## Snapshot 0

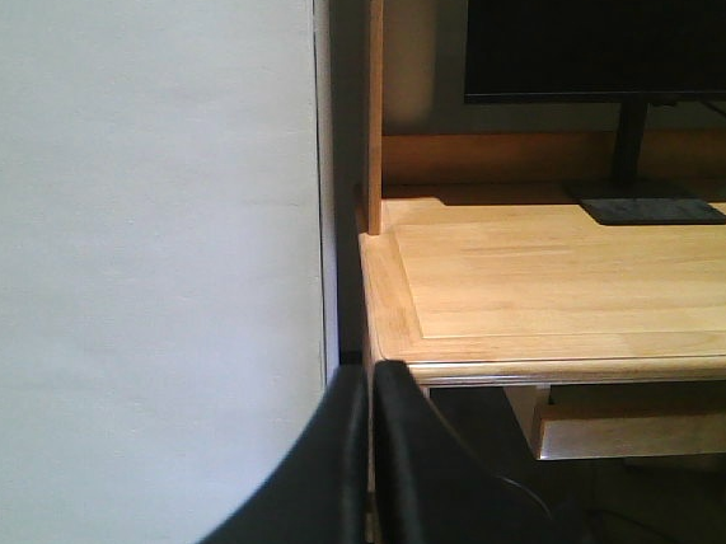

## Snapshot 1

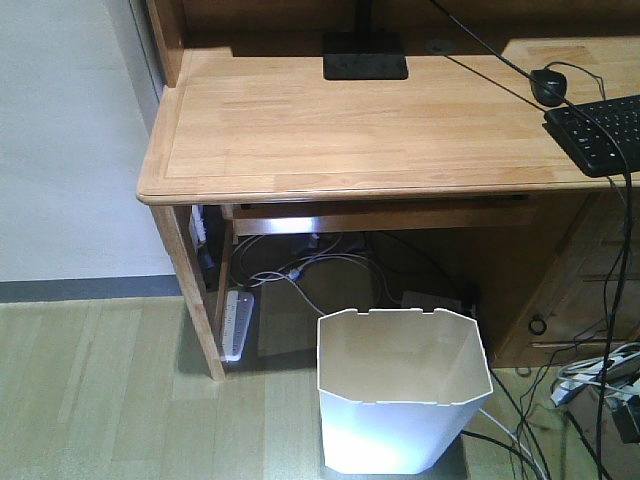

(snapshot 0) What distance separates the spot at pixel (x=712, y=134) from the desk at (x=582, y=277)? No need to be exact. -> 52 cm
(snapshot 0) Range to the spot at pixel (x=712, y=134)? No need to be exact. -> 102 cm
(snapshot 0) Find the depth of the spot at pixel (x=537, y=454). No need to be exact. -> 59 cm
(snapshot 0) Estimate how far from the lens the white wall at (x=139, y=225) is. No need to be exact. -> 79 cm
